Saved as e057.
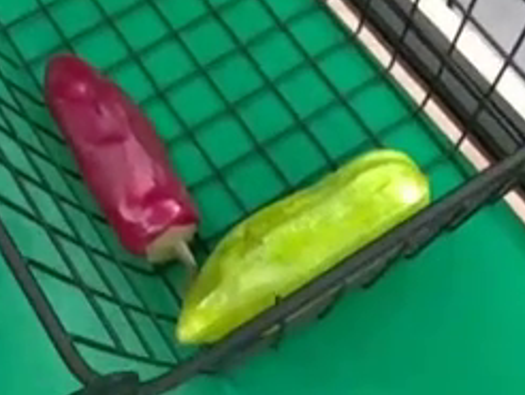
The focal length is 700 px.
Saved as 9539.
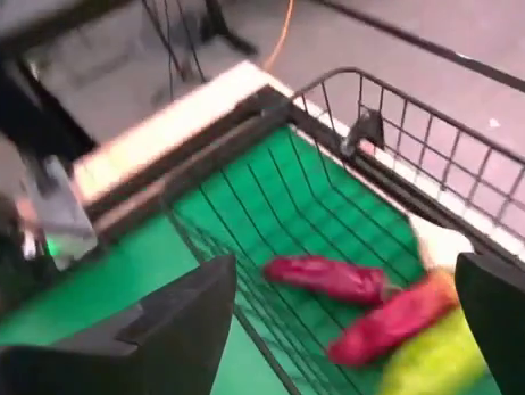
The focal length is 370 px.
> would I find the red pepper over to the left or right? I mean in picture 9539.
right
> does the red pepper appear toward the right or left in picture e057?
left
